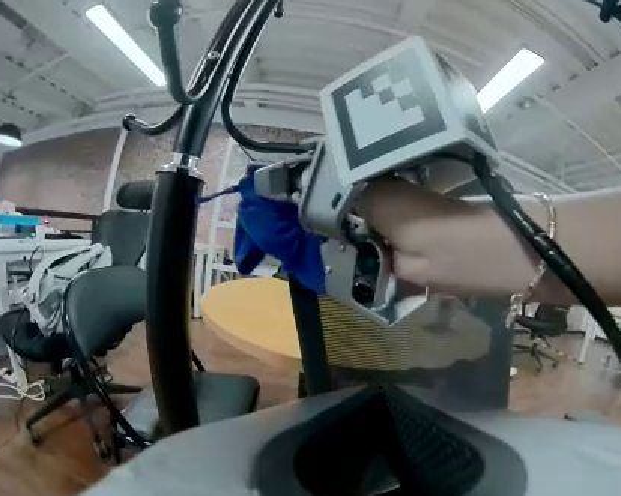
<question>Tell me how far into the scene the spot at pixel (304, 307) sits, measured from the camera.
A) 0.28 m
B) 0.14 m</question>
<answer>A</answer>
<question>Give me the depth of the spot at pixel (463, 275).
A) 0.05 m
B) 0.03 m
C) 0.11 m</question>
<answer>C</answer>
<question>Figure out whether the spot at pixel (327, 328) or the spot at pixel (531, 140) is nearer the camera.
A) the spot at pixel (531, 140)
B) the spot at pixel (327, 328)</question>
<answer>B</answer>
